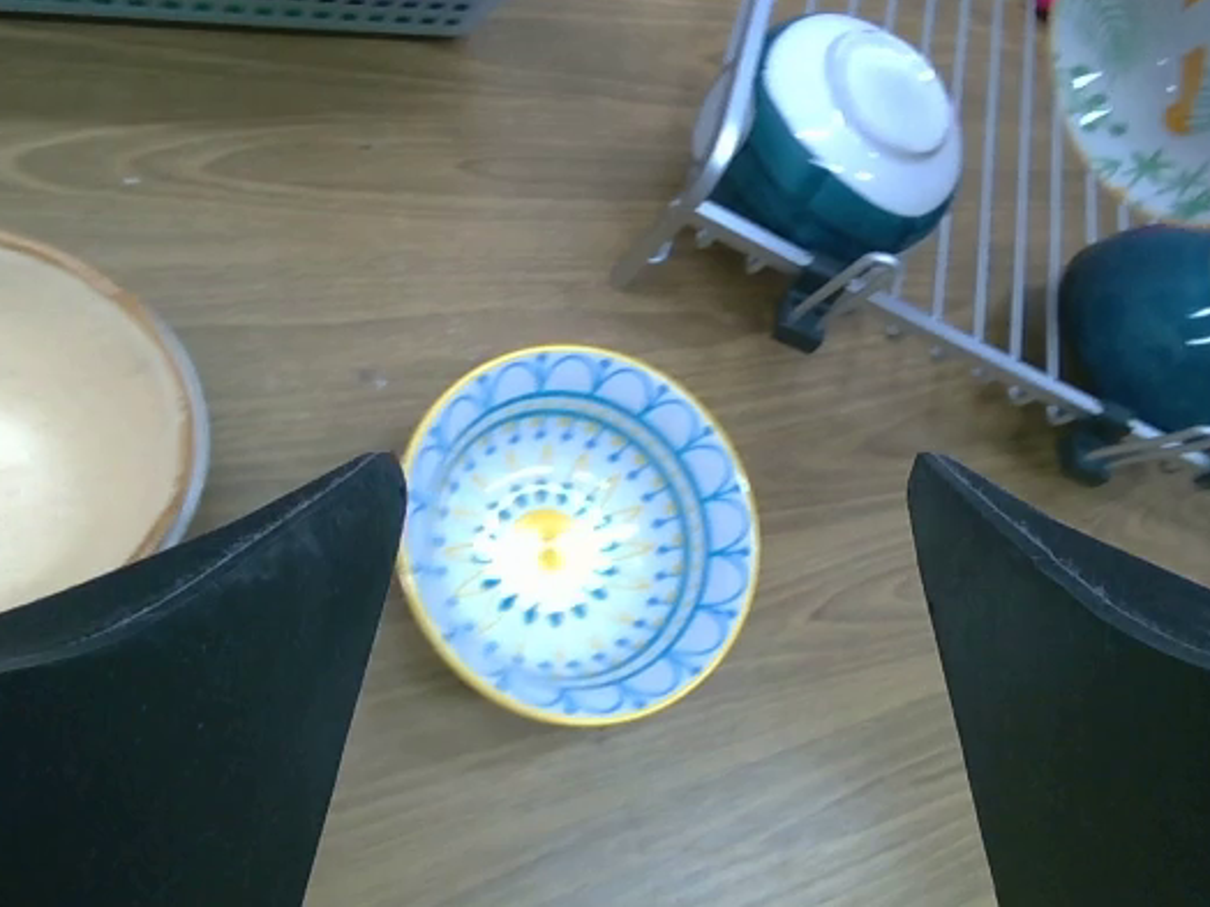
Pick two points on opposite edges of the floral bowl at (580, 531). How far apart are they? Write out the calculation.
Real size ≈ 12.0 cm
Edges: (570, 723), (590, 349)
Size in the image = √((590 - 570)² + (723 - 349)²) = 375 px
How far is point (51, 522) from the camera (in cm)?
25.0
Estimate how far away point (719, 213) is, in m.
0.340
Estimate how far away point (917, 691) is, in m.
0.382
